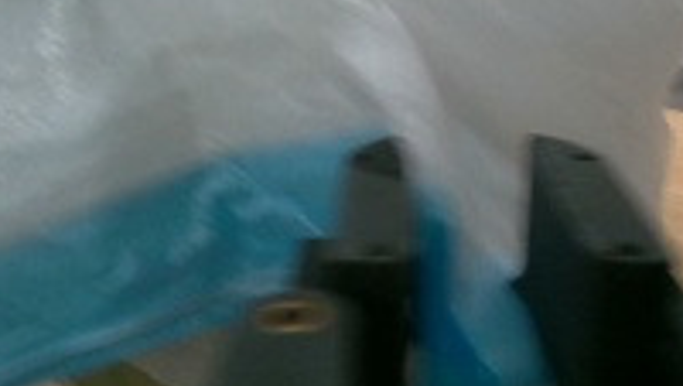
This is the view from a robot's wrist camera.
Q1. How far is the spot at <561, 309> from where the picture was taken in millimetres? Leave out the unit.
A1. 81

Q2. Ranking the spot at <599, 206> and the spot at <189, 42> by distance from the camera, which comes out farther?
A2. spot at <189, 42>

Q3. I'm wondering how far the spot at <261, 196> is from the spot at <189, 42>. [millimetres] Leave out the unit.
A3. 29

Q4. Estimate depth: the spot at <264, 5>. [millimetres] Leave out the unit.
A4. 121

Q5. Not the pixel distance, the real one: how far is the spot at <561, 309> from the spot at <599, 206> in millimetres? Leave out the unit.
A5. 12

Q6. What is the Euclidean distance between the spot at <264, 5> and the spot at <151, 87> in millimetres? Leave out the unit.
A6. 23

